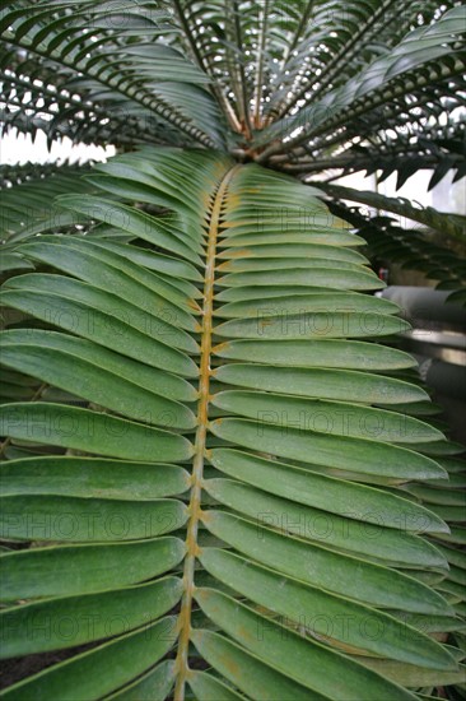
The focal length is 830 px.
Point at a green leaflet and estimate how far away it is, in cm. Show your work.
Position in the image: (332, 607)
Edge pixels: (200, 558), (450, 663)
Apparent span = sqrt((450 - 200)^2 + (663 - 558)^2) = 271 px
Real span: about 16.0 cm
Depth = focal length * real span / apparent span = 830 * 16.0 / 271 = 49.0 cm
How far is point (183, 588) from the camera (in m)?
0.51
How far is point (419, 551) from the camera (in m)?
0.53
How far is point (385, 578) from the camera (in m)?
0.51
